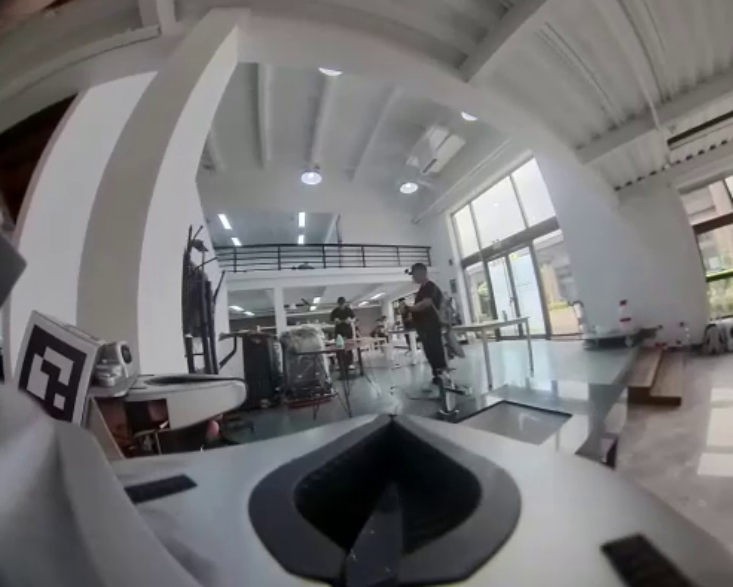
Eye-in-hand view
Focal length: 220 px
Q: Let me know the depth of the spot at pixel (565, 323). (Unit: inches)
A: 142 inches
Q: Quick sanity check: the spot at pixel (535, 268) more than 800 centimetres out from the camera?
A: no
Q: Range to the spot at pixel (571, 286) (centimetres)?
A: 348 centimetres
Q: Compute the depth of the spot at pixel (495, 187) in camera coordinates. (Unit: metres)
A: 5.07 metres
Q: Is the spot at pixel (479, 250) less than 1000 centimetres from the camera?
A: yes
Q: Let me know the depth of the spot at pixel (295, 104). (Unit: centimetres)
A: 403 centimetres
